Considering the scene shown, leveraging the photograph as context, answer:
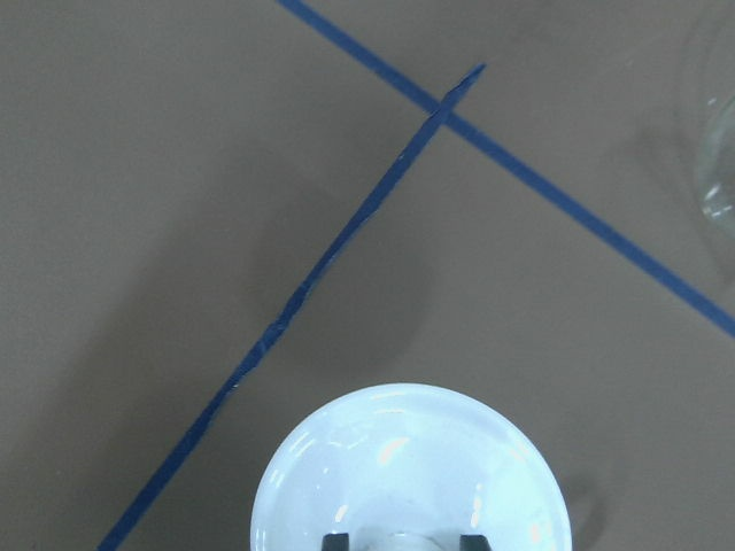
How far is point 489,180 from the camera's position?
1.078ft

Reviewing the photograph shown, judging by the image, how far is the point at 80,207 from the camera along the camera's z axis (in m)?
0.330

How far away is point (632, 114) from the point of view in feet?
1.085

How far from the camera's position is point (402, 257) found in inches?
12.84

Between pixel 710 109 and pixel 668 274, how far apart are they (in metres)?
0.108

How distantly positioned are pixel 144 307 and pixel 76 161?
0.102m

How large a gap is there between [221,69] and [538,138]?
203 millimetres

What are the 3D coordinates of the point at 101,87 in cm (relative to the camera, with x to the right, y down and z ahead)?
(-16.7, -12.0, 33.5)

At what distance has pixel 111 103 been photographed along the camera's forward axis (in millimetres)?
334

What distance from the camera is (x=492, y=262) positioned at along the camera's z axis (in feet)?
1.067

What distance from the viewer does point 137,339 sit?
32.4 centimetres

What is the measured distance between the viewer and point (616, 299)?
32.3 centimetres

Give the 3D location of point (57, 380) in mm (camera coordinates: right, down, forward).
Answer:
(-188, 62, 322)

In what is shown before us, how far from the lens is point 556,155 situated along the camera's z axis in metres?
0.329

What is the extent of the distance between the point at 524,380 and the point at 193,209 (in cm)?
22.7

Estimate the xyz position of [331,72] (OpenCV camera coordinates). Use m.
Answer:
(-0.023, -0.129, 0.334)

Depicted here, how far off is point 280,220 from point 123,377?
13.4cm

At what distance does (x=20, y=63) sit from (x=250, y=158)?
161mm
